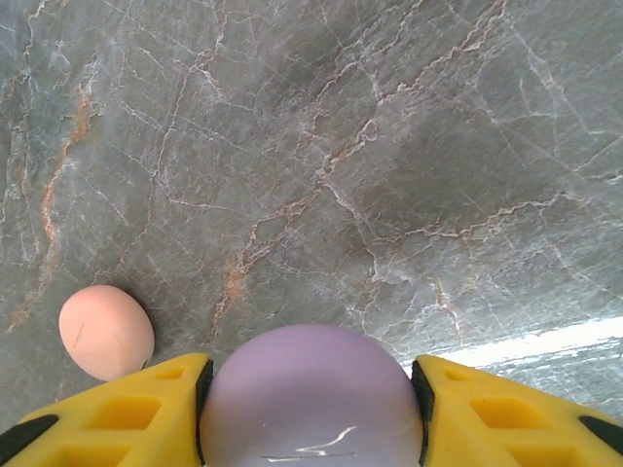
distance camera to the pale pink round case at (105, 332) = 17.3 centimeters.
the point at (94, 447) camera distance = 5.7 centimeters.
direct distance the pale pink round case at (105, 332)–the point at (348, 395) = 14.4 centimeters.
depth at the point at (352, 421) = 7.2 centimeters.
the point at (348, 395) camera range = 7.2 centimeters.
